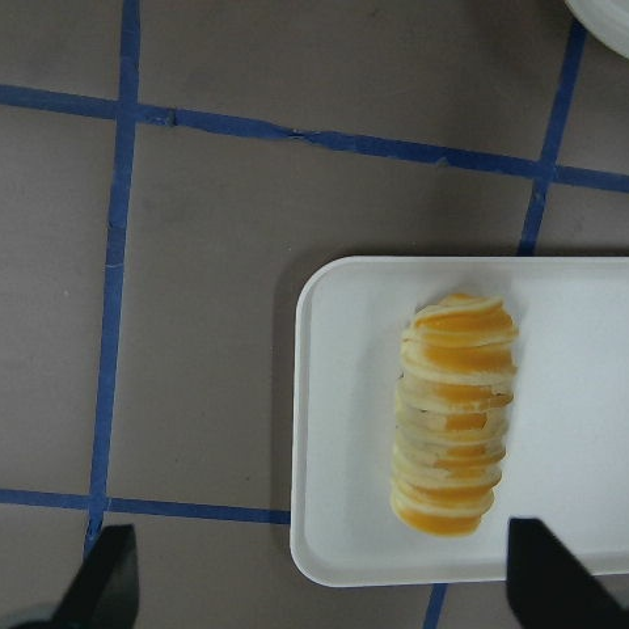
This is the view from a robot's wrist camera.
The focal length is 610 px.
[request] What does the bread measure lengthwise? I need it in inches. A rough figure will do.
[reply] 6
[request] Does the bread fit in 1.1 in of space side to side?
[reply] No
